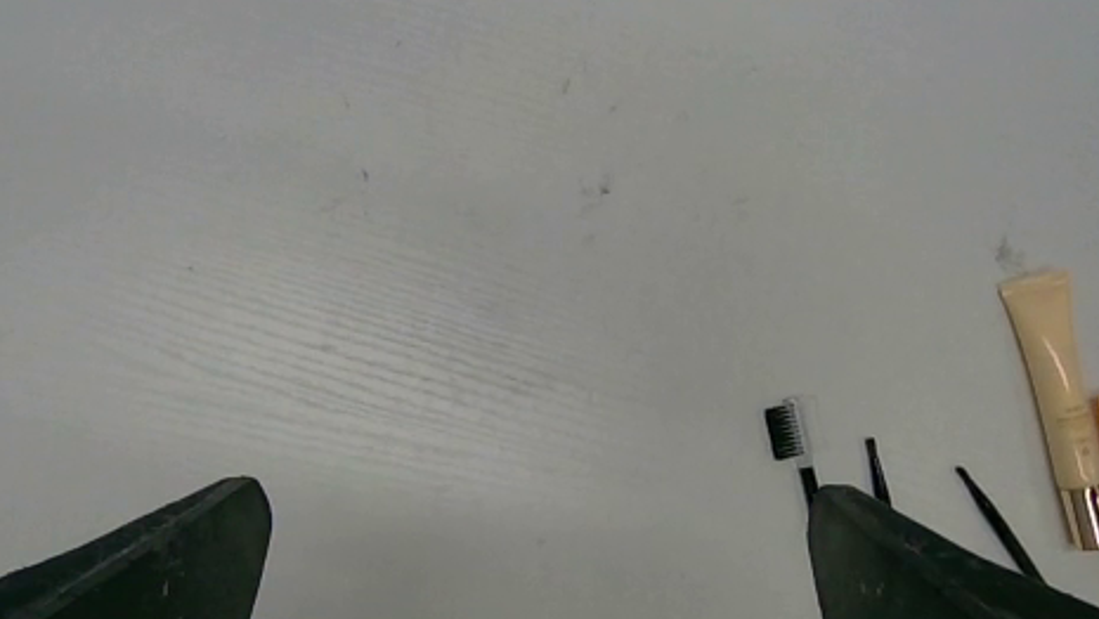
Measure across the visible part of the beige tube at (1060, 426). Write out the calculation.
True size ≈ 12.6 cm
Edges: (1032, 274), (1083, 548)
Size in the image = √((1083 - 1032)² + (548 - 274)²) = 279 px
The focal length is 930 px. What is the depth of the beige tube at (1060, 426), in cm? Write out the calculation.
Distance from the camera = focal length · true size / size in the image = 930 · 12.6 / 279 = 42.0 cm
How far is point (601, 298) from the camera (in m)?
0.37
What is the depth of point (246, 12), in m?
0.34
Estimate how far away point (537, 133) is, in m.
0.37
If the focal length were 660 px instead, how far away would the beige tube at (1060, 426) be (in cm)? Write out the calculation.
Distance from the camera = focal length · true size / size in the image = 660 · 12.6 / 279 = 29.8 cm
